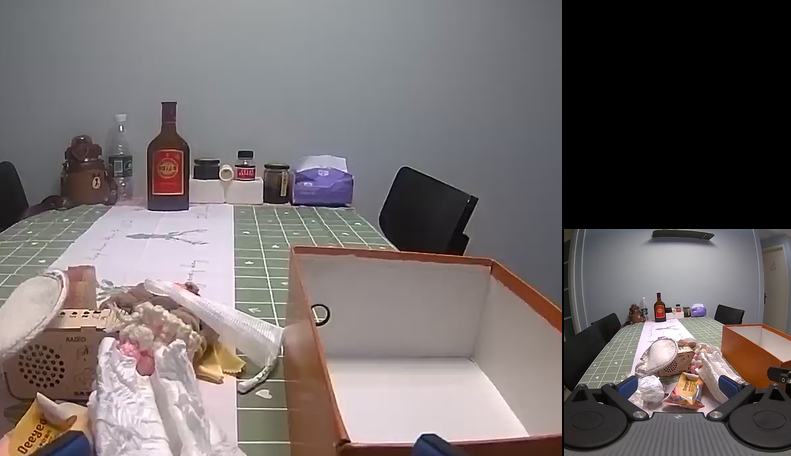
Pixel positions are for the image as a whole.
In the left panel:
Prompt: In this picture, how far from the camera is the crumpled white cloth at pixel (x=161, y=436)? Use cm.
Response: 28.8 centimetres

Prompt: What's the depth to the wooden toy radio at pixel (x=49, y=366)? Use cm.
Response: 37.4 centimetres

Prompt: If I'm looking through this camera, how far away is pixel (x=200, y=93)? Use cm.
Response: 125.2 centimetres

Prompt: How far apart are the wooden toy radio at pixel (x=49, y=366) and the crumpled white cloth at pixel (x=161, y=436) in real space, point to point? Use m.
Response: 0.149 metres

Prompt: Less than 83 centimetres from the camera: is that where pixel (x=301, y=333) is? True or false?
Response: true

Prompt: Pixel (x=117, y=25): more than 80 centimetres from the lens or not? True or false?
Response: true

